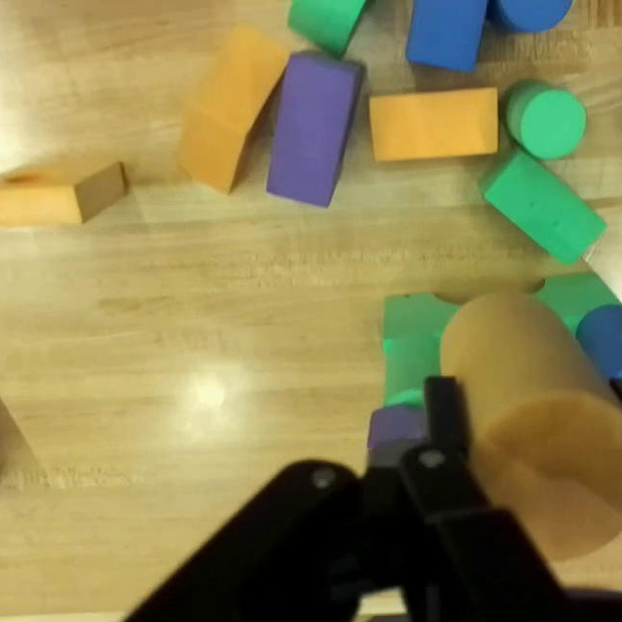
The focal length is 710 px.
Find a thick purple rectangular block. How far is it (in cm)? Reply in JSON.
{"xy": [320, 90], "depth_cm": 37.5}
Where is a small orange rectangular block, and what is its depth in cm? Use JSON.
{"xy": [428, 124], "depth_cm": 41.8}
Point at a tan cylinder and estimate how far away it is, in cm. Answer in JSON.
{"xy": [556, 447], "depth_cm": 13.1}
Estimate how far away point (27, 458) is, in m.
0.555
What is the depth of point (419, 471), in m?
0.122
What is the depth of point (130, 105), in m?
0.450
